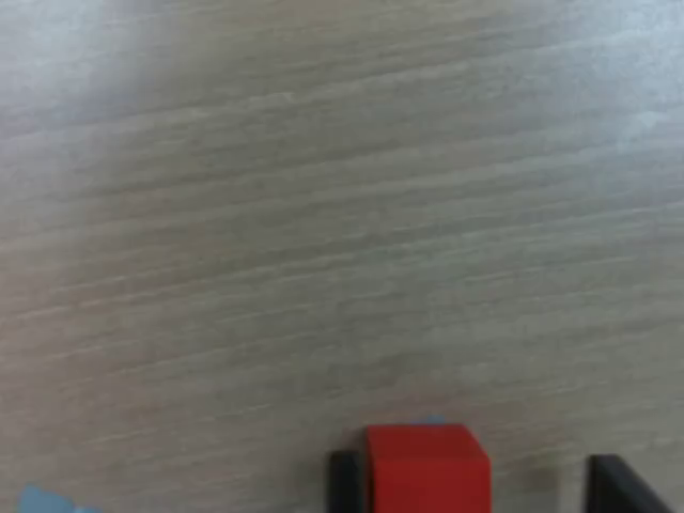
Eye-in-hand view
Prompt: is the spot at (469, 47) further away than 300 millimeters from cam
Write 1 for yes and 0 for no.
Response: 0

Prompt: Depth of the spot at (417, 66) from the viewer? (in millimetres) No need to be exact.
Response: 162 millimeters

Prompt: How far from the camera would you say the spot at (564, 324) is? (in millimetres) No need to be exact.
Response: 168 millimeters

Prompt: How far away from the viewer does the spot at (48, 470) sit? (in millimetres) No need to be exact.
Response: 162 millimeters

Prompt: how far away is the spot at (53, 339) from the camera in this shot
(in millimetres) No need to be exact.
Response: 161 millimeters

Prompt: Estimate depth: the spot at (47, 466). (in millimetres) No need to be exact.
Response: 162 millimeters

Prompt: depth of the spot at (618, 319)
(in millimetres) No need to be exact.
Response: 168 millimeters

